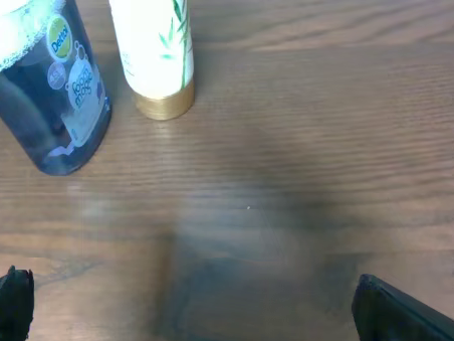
> What advance is still needed to bring the fingertips level with the bottle at pixel column 17, row 49 in centimetres? Leave out the unit.
9.0
> Is it a move to the right to line the TCP up with the bottle at pixel column 17, row 49?
no
> In the gripper's own frame, what's the up/down move from the current aim to the bottle at pixel column 17, row 49 in centimetres? Leave out the unit. Positive means up.
6.4
